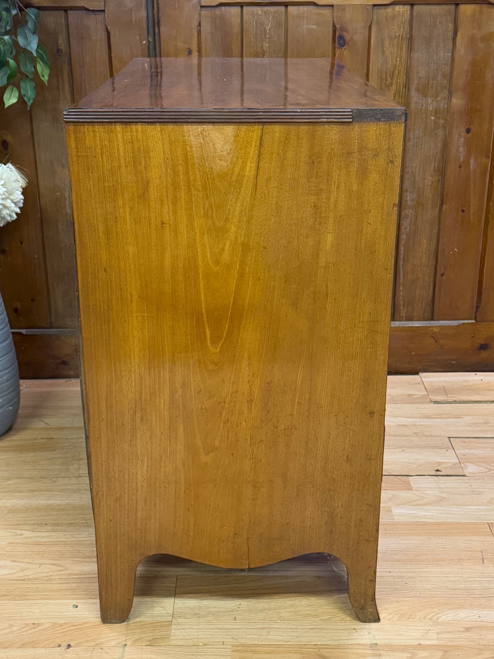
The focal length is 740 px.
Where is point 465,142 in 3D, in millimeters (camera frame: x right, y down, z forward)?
(584, -498, 1985)

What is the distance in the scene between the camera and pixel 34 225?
2.04 meters

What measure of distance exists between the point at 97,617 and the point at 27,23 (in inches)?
50.4

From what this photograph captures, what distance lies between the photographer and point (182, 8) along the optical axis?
6.08 feet

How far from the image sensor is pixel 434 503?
158 cm

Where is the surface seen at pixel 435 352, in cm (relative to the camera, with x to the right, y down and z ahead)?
(55, 7, 217)

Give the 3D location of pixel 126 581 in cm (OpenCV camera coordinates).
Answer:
(-20, 42, 124)

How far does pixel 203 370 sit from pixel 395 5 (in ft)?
4.03

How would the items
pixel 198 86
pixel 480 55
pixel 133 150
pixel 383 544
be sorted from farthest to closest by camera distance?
pixel 480 55 → pixel 383 544 → pixel 198 86 → pixel 133 150

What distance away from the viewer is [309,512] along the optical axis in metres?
1.21

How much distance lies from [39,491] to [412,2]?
4.85 ft

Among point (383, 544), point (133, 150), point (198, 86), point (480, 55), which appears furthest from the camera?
point (480, 55)

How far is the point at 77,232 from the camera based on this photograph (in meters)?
1.04

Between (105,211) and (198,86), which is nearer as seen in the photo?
(105,211)

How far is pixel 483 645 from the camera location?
120 cm

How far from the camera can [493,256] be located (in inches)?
82.5

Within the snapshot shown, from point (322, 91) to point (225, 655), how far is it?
2.98ft

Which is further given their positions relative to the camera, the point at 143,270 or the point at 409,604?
the point at 409,604

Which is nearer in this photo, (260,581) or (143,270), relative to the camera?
(143,270)

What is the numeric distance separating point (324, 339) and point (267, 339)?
0.28 ft

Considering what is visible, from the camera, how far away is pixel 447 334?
215 cm

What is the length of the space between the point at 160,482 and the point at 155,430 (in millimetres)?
93

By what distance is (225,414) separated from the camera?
1148 mm
